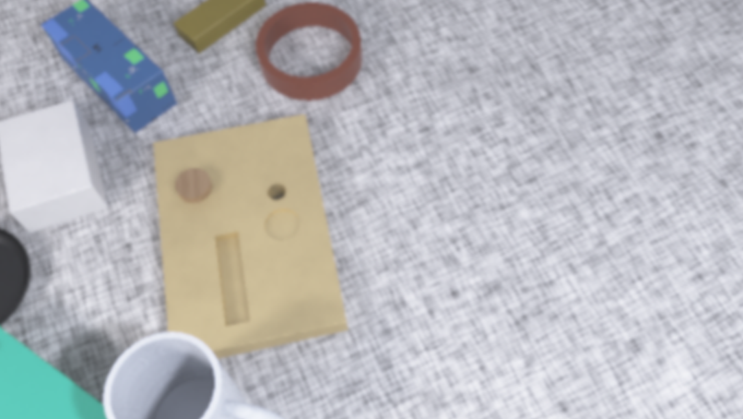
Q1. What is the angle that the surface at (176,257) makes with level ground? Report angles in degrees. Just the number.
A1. 0

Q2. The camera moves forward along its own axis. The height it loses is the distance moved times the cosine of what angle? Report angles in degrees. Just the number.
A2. 28

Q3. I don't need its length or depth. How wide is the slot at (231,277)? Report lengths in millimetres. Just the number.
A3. 18

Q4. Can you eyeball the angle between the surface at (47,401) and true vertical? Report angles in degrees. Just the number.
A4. 90

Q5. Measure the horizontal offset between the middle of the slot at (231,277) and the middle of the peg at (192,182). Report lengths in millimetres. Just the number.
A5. 84

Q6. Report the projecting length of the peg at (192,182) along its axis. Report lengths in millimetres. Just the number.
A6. 8

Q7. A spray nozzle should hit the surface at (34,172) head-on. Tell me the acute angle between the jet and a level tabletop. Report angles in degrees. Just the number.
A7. 90

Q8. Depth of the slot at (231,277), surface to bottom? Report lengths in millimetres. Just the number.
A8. 9

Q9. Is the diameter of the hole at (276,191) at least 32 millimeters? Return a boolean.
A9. false

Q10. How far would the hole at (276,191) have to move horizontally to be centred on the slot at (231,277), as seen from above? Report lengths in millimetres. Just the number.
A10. 77

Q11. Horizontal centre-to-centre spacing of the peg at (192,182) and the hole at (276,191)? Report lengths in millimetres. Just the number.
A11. 64

